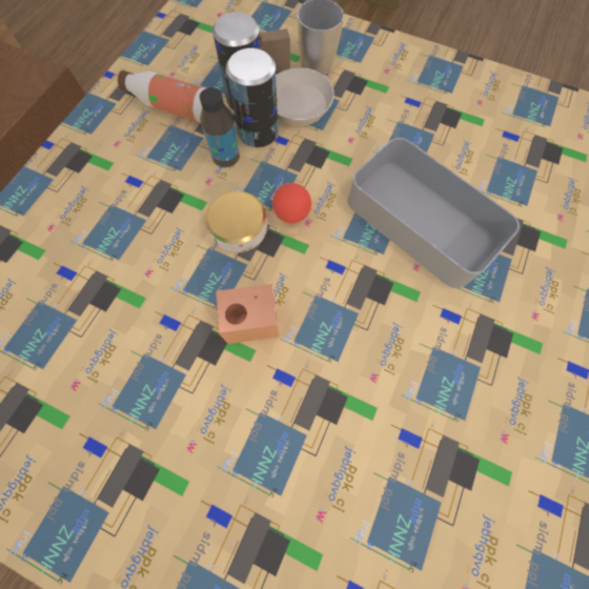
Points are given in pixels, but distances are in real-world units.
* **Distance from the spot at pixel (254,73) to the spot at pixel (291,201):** 173 mm
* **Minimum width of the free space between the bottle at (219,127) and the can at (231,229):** 69 mm
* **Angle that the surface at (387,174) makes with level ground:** 0°
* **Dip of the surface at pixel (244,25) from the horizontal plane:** 0°
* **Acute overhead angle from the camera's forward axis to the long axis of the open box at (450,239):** 47°
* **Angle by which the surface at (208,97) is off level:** 0°
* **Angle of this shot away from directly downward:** 19°
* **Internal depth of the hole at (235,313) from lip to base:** 42 mm
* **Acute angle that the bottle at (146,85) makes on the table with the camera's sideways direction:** 21°
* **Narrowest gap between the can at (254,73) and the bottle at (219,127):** 13 mm
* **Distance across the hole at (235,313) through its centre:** 26 mm
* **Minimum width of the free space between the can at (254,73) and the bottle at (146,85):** 49 mm
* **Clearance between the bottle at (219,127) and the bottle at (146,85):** 39 mm
